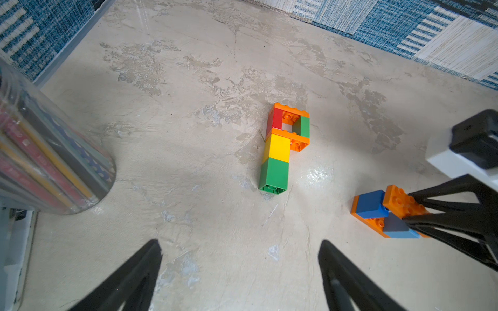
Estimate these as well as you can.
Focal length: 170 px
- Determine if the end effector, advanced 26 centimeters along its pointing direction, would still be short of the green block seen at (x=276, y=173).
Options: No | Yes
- No
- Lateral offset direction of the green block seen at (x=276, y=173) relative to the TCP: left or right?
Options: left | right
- right
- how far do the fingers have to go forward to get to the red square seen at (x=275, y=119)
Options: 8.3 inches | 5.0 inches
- 8.3 inches
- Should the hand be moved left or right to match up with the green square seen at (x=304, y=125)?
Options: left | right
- right
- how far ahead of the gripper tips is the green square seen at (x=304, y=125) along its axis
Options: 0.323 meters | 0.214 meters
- 0.214 meters
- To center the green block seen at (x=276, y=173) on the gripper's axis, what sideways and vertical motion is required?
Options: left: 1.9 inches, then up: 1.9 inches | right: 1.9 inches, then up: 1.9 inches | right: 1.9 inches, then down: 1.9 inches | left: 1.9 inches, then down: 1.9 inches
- right: 1.9 inches, then down: 1.9 inches
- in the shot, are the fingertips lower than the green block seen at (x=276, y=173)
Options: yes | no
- yes
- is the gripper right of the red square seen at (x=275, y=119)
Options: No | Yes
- No
